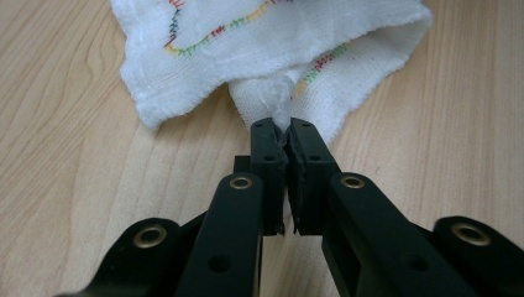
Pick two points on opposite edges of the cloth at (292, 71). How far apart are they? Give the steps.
True span ~ 13.2 cm
Endpoints: (121, 71), (392, 71)
Span in pixels = 392 - 121 = 271 px
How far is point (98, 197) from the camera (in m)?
0.111
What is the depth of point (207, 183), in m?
0.113
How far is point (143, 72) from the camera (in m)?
0.125
